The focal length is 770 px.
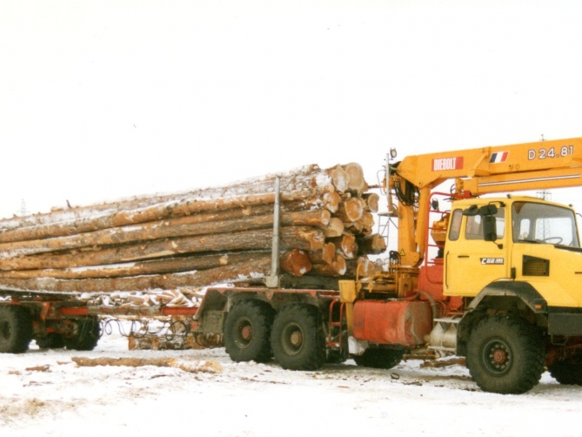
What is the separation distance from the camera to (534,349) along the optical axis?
10.4m

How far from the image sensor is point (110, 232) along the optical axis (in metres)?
17.2

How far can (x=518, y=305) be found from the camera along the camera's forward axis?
36.0ft

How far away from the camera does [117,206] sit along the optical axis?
695 inches

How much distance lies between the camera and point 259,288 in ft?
47.1

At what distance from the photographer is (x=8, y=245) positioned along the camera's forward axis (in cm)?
1981

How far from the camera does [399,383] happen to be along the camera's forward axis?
11.9 metres

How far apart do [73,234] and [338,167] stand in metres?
7.53

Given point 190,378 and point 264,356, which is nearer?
point 190,378

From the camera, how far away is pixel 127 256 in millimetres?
16922

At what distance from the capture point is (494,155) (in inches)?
486

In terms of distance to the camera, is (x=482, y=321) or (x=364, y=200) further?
(x=364, y=200)

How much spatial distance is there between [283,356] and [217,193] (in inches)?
149

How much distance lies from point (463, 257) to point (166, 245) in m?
6.88

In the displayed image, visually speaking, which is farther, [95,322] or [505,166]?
[95,322]

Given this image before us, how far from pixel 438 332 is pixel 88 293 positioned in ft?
29.9

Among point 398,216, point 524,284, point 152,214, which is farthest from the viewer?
point 152,214

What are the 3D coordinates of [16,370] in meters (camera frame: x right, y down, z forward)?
(-4.48, 2.48, 12.69)

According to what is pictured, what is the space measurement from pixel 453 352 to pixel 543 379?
2592 millimetres

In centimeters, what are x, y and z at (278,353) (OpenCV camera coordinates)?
(-22, 242, 1380)

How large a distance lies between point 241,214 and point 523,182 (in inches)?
216

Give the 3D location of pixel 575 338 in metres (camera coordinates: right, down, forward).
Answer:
(4.17, 1.75, 11.24)

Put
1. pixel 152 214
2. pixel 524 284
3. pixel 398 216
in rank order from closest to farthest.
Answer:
pixel 524 284 < pixel 398 216 < pixel 152 214
